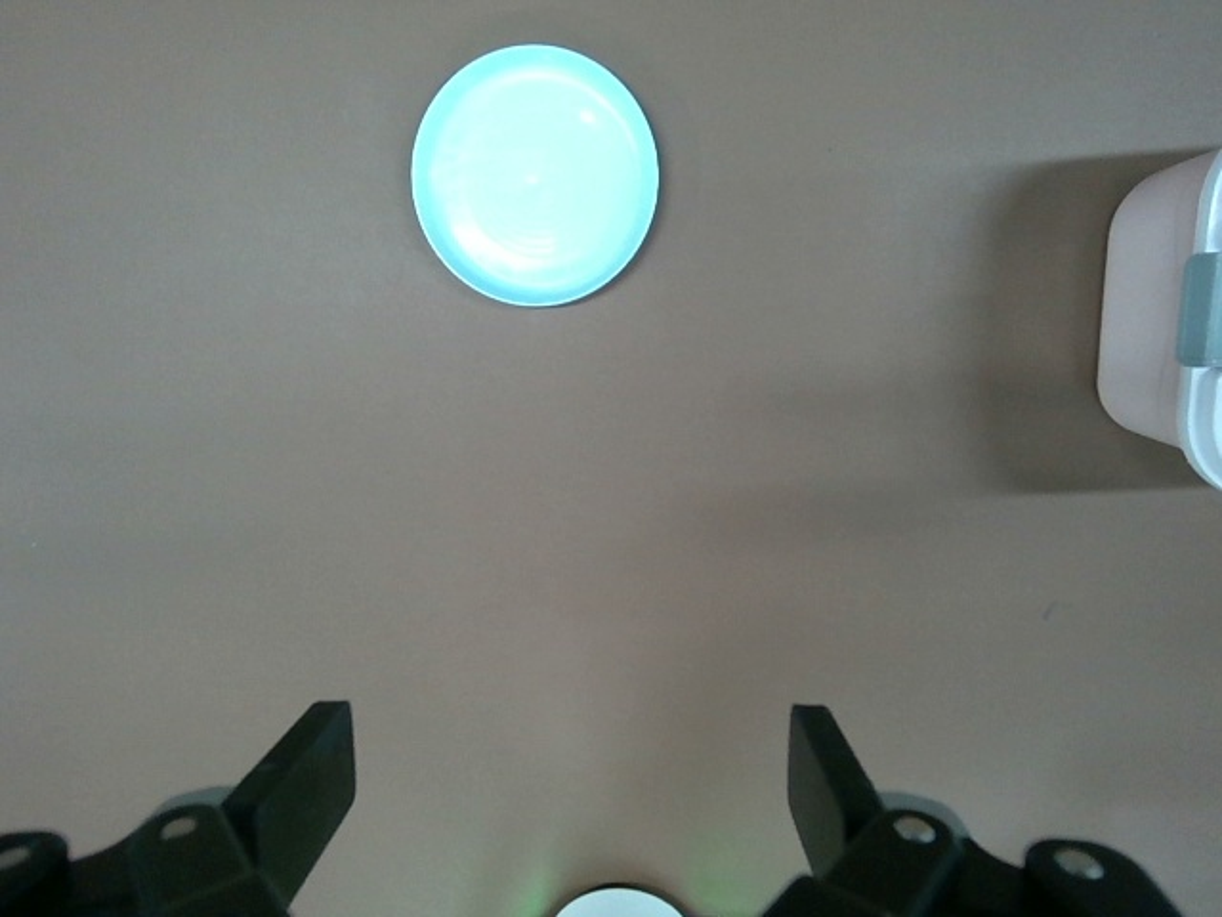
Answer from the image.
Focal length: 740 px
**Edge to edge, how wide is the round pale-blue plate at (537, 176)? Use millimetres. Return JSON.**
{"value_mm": 186}

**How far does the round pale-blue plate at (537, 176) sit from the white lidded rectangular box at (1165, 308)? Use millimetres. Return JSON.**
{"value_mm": 438}

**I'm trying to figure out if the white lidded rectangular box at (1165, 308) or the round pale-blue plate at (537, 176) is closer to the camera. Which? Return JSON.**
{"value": "white lidded rectangular box"}

